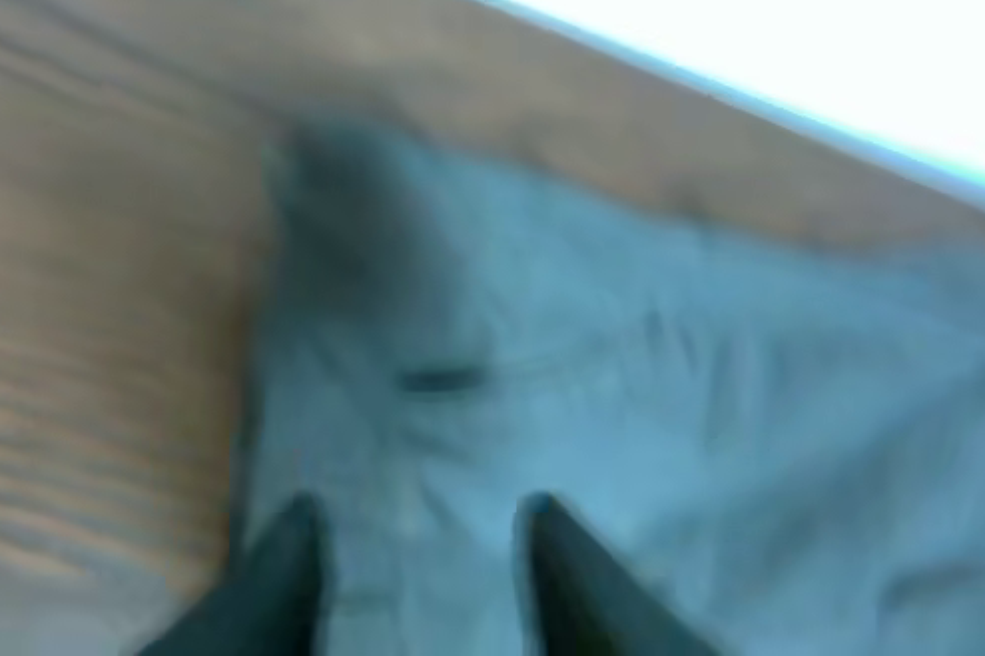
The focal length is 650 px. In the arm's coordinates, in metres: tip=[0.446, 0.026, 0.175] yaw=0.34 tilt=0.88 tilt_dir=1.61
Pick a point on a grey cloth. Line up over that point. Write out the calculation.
Grey cloth: at (776, 405)
Going straight down, the gripper lands at: (266, 539)
Offset right in the picture ≈ 0.280 m
Offset up in the picture ≈ 0.075 m
Picture right, in the arm's axes = (cos(yaw), sin(yaw)) = (cos(0.34), sin(0.34)) = (0.943, 0.333)
Picture up, in the arm's axes = (-sin(yaw), cos(yaw)) = (-0.333, 0.943)
Move = offset right * picture right + offset up * picture up = 0.280 * (0.943, 0.333) + 0.075 * (-0.333, 0.943) = (0.239, 0.164) m
New position = tip + move = (0.446, 0.026) + (0.239, 0.164) = (0.685, 0.190) m
Distance to move = sqrt(0.239^2 + 0.164^2) = 0.290 m
Lined up to begin with (within 0.02 m)? 0.290 >= 0.02, so no
